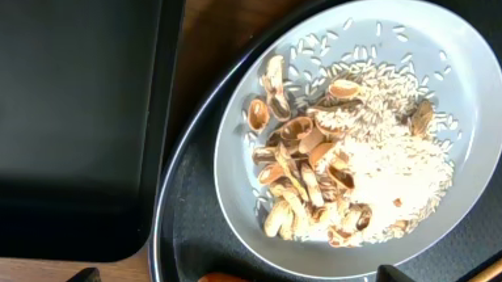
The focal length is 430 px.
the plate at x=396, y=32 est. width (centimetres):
18.7
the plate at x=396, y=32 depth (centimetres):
24.4
